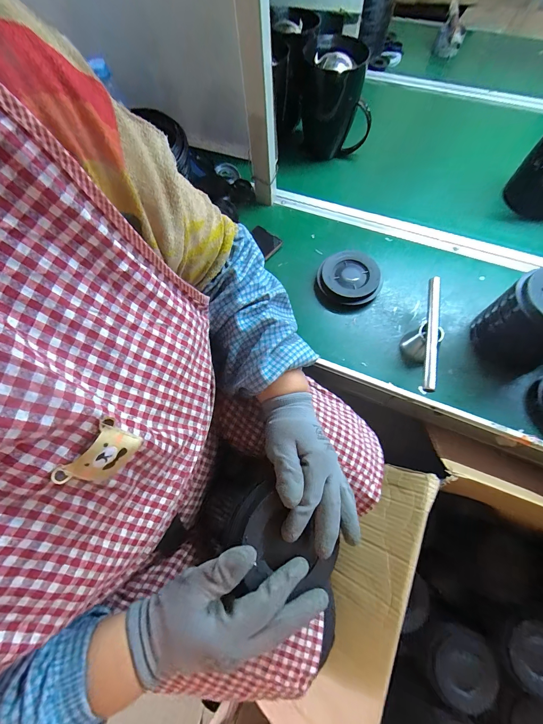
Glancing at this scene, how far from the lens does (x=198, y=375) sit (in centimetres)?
28.3

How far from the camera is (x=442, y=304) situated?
1.843 ft

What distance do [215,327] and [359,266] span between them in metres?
0.36

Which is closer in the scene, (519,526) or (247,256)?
(247,256)

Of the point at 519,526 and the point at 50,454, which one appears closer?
the point at 50,454

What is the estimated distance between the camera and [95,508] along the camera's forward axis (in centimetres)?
20.1

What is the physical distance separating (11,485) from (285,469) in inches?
7.85

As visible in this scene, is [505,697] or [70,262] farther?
[505,697]

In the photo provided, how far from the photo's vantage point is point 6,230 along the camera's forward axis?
6.26 inches

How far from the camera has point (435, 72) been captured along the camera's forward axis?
0.93 metres

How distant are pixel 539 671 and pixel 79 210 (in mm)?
888

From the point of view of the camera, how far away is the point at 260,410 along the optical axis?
0.38m

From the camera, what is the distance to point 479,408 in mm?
489

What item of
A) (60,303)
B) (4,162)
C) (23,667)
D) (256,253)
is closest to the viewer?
(4,162)

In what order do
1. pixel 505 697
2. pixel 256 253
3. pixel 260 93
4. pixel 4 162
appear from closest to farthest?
pixel 4 162 → pixel 256 253 → pixel 260 93 → pixel 505 697

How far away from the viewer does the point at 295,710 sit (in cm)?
42.4

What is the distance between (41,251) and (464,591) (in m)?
0.81

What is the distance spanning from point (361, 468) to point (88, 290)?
0.34m

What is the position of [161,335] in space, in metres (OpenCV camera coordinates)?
(-0.088, -0.021, 0.238)

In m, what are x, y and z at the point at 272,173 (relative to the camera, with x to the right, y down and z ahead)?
(0.003, -0.385, 0.610)

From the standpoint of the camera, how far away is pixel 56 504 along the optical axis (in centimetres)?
18.3

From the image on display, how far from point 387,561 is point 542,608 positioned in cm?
32.6

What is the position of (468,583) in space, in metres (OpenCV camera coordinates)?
(0.377, 0.424, 0.569)
